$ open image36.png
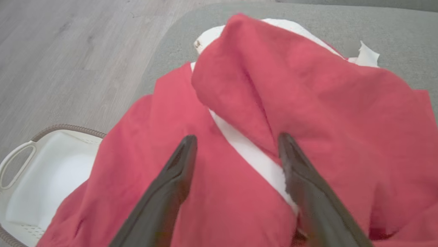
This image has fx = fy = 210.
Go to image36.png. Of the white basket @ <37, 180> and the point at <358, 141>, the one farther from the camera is the white basket @ <37, 180>.
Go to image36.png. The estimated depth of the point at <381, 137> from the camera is 0.122 m.
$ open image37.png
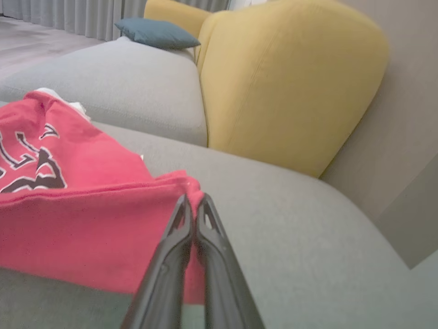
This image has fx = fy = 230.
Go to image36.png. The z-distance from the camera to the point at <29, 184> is 0.467 m.
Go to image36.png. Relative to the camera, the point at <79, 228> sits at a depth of 0.128 m.
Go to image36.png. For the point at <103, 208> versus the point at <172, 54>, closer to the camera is the point at <103, 208>.
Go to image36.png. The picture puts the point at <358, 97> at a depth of 0.122 m.
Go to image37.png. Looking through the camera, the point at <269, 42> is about 0.481 m away.
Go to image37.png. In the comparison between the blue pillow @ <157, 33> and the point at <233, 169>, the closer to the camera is the point at <233, 169>.
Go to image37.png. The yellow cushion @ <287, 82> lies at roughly 0.499 m from the camera.
